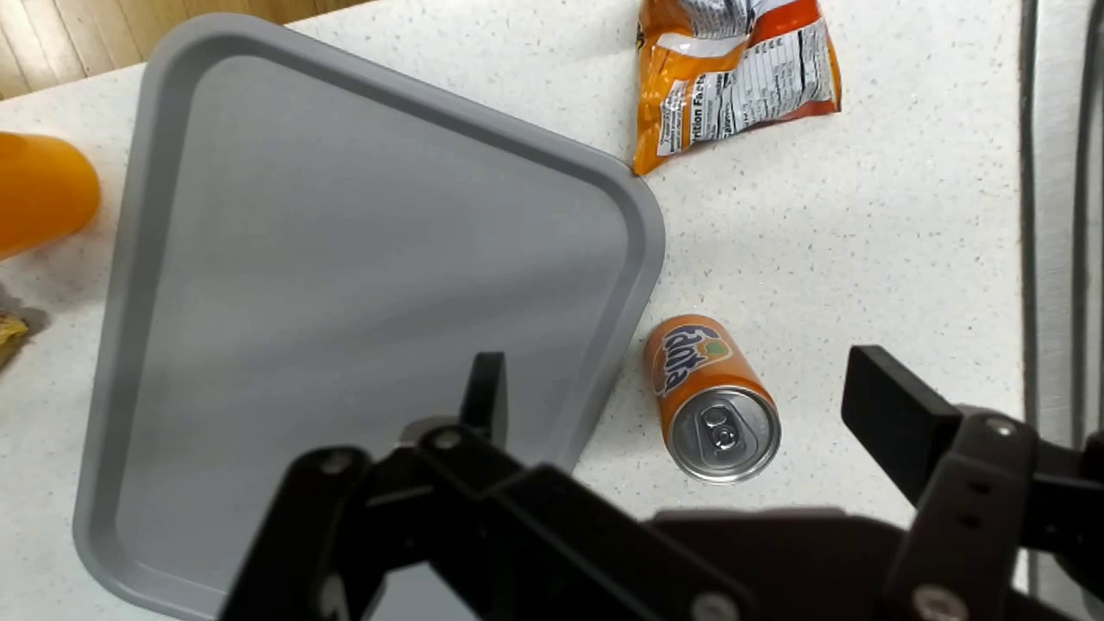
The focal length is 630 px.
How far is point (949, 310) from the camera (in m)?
0.387
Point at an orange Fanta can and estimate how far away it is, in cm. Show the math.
Pixel: (704, 372)
Opposite edges: (659, 412), (761, 384)
Span in the image = sqrt((761 - 659)^2 + (412 - 384)^2) = 106 px
True span: about 5.0 cm
Distance = focal length * true span / span in the image = 630 * 5.0 / 106 = 29.7 cm
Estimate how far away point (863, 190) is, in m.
0.366
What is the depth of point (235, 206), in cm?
37.8
